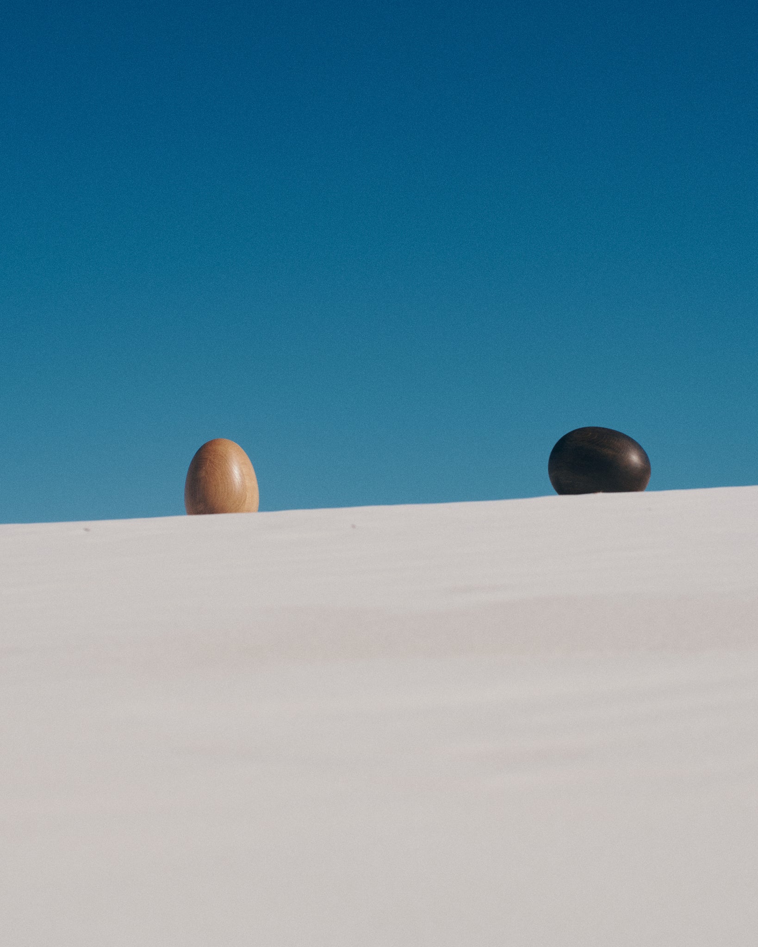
Taking depth into account, the light wood egg sculpture at (221, 480) and the dark smoked egg sculpture at (598, 462) are 0.311 meters apart.
The direct distance between pixel (584, 795) and pixel (279, 784) works out to 0.110 meters.
The distance separating pixel (225, 792) and pixel (83, 805) is roughly 0.051 meters.
The scene depth at the dark smoked egg sculpture at (598, 462) is 1.130 meters.
Looking at the light wood egg sculpture at (221, 480) and pixel (83, 805), the camera sits closer to pixel (83, 805).
The distance between the lens and pixel (225, 792) is 0.491 meters.
From where the picture was taken, pixel (279, 784) is about 0.493 meters away.
